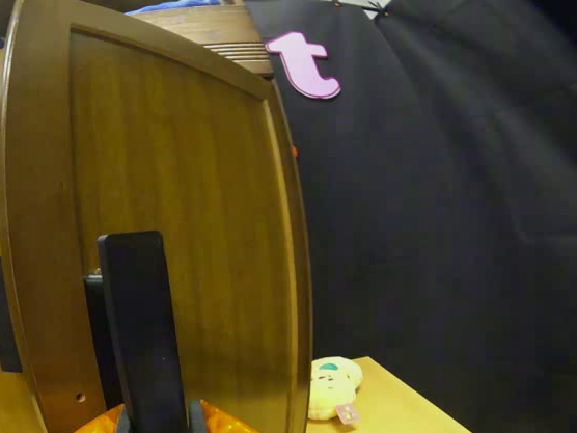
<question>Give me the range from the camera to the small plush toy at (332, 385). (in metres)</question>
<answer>0.656 metres.</answer>
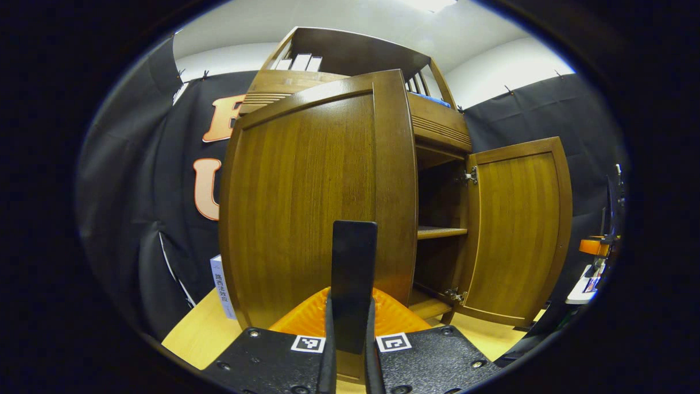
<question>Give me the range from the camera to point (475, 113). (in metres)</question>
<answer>0.753 metres.</answer>
